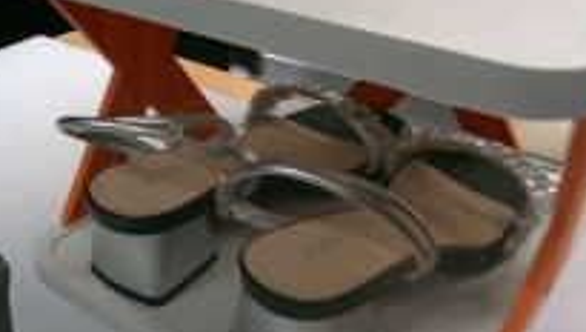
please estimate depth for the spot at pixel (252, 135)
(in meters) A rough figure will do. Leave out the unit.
0.41
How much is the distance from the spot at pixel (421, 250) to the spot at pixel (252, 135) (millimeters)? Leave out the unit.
188
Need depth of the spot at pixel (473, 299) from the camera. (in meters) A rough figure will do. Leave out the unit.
0.31
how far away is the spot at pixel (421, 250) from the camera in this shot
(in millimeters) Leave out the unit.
252
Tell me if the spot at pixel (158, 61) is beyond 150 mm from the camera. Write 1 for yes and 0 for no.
1
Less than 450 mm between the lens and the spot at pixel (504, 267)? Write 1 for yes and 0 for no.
1
